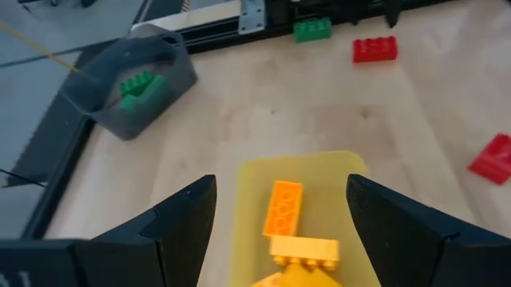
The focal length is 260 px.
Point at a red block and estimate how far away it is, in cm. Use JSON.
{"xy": [373, 50], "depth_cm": 38.3}
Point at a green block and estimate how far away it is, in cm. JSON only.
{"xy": [311, 30], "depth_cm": 44.5}
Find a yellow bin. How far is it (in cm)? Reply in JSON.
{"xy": [320, 170], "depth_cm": 27.9}
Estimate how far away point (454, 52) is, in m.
0.370
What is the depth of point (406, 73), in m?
0.369
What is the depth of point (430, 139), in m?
0.307
